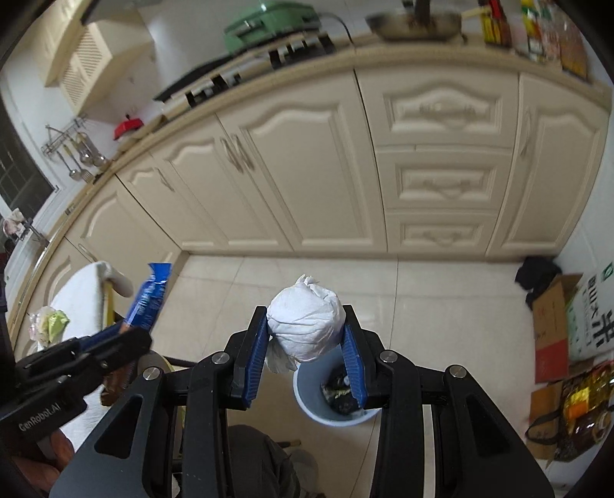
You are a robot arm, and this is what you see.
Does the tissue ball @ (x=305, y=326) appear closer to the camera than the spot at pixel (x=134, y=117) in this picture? yes
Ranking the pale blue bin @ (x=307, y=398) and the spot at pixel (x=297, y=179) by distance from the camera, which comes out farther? spot at pixel (x=297, y=179)
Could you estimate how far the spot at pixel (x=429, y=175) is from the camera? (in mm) 525
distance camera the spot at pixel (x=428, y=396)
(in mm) 61
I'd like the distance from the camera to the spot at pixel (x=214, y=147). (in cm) 63
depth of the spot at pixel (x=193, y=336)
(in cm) 98
